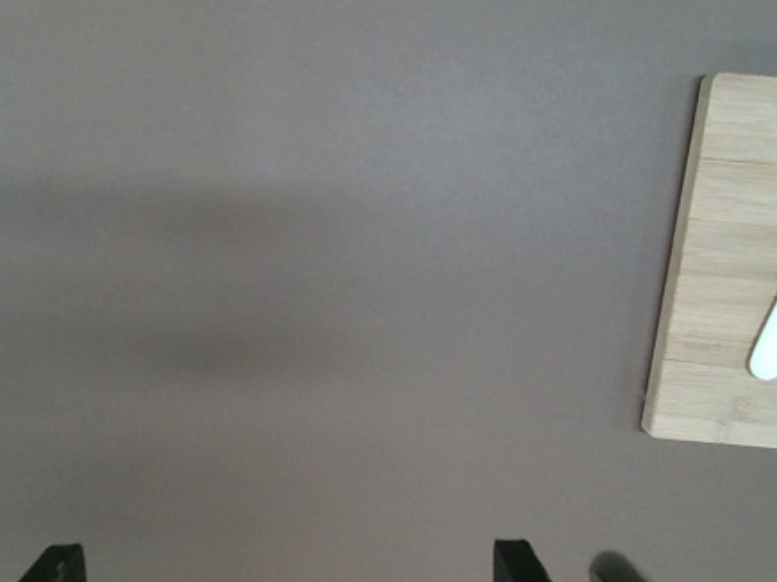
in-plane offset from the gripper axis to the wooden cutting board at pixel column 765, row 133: right by 28.1 cm / up by 13.3 cm
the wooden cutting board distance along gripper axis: 27.6 cm
